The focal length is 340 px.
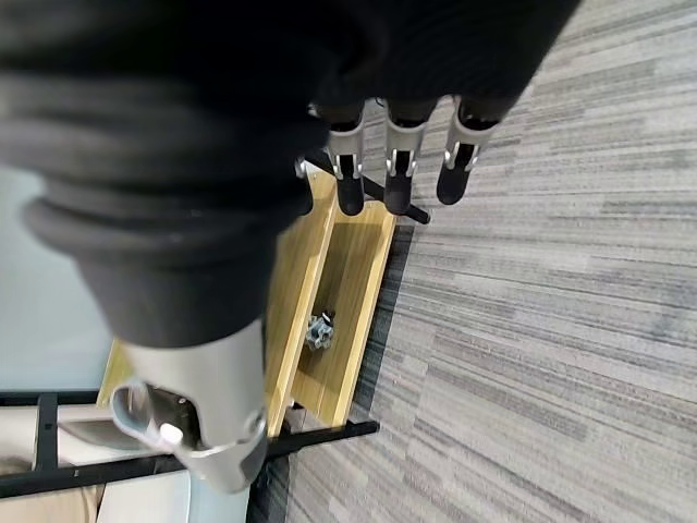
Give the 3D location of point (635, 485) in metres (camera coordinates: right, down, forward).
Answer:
(0.430, 0.295, 0.485)

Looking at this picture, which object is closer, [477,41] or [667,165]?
[477,41]

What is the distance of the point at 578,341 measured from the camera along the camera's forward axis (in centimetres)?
57.6

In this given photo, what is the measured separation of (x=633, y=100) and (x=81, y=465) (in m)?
1.027

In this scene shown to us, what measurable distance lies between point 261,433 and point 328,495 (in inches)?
38.47

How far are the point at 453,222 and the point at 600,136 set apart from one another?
29.8 cm

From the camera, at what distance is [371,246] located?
832 mm

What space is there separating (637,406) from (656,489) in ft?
0.362

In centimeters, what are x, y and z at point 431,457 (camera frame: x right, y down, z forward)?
(20.3, 37.0, 71.6)

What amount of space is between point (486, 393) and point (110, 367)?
28.40 inches

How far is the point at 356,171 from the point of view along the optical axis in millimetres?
158

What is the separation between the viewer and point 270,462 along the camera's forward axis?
1.102 meters

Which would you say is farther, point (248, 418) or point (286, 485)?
point (286, 485)

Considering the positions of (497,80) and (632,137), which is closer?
(497,80)

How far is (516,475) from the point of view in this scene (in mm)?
599

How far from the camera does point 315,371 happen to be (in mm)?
857

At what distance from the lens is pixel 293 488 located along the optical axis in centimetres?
99.5

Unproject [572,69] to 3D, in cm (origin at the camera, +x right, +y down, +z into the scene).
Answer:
(46.7, -41.3, 67.3)

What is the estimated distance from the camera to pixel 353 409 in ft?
2.953

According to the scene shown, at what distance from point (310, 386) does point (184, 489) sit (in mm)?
354

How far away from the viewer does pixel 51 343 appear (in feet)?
2.018

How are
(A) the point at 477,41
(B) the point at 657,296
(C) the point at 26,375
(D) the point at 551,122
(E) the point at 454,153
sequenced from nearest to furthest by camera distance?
1. (A) the point at 477,41
2. (E) the point at 454,153
3. (B) the point at 657,296
4. (C) the point at 26,375
5. (D) the point at 551,122

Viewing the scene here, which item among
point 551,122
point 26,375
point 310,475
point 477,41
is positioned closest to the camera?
point 477,41
